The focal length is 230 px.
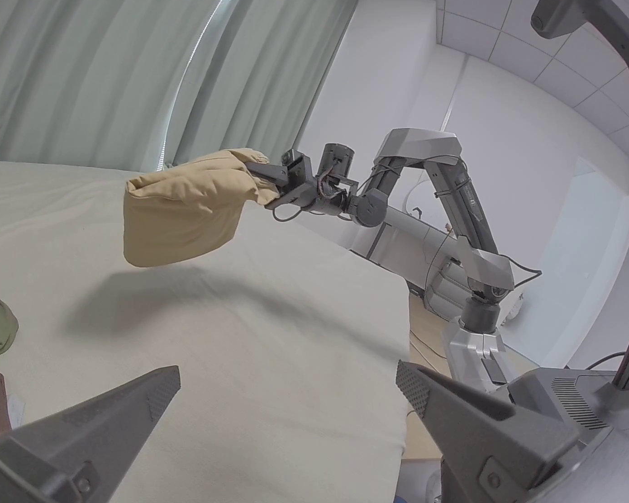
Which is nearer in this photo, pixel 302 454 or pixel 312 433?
pixel 302 454

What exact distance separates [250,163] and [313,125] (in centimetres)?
213.7

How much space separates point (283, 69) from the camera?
1544mm

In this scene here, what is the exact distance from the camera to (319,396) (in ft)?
1.052

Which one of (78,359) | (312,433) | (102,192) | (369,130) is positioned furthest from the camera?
(369,130)

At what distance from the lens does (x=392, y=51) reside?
1.824 meters

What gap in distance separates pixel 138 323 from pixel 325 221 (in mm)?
2105

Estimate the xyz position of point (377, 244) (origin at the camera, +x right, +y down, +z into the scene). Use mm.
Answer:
(721, -86, 2683)

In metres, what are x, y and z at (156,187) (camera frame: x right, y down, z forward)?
(-0.164, -0.068, 0.208)

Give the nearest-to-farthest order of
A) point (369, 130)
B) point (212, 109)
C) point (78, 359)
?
point (78, 359), point (212, 109), point (369, 130)

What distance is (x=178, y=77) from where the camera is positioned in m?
0.937

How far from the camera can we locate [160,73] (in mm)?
844

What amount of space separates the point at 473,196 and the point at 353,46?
2455 millimetres

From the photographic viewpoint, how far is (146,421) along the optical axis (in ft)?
0.194

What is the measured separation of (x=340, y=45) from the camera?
6.248 feet

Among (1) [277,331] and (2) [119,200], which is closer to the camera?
(1) [277,331]

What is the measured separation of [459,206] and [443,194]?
0.039 m

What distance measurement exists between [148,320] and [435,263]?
2.821 metres

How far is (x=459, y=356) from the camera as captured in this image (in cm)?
41.1

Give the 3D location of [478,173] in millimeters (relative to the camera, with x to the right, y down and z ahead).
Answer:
(1920, -885, 2375)

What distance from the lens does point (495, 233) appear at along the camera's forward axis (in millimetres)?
2392

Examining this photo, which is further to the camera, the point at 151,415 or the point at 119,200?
the point at 119,200

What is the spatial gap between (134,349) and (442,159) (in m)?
0.566
